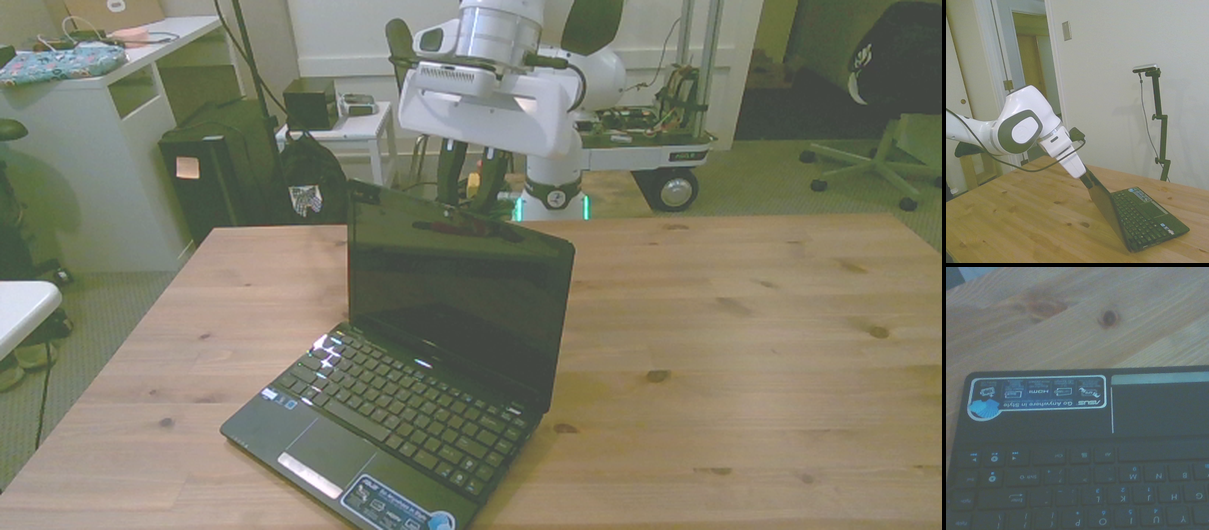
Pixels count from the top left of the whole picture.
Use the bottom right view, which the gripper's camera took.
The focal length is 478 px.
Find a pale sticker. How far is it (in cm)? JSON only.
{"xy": [1037, 398], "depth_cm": 37.3}
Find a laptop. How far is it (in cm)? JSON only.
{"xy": [1148, 504], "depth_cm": 32.8}
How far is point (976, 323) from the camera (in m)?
0.44
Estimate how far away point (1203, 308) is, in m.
0.45
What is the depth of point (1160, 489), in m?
0.33
